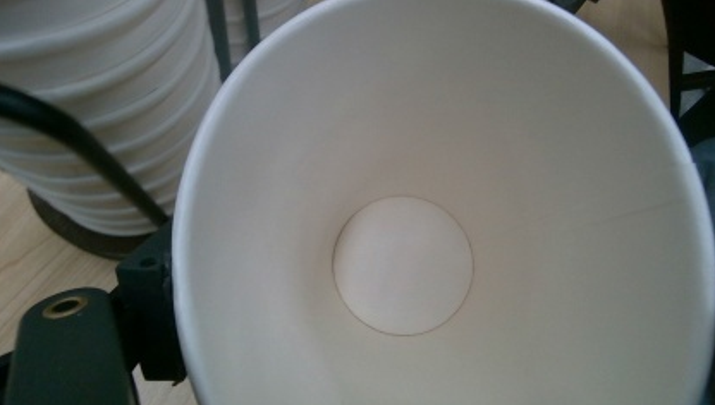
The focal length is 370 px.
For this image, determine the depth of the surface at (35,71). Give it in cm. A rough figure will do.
9 cm
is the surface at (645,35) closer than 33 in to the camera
yep
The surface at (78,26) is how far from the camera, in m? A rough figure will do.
0.08 m
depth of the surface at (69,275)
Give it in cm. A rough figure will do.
17 cm
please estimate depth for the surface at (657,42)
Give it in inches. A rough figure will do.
13 in
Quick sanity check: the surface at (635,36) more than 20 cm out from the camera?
yep
